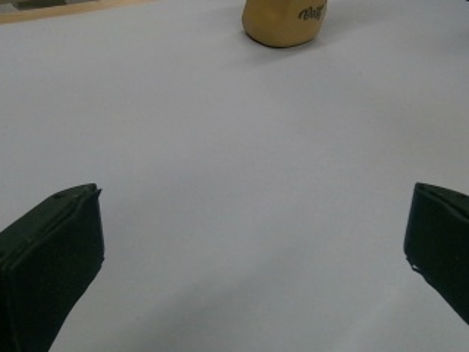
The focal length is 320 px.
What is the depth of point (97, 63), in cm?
27.4
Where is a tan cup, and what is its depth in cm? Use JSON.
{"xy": [280, 22], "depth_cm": 30.0}
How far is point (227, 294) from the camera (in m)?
0.140
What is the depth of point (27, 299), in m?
0.062
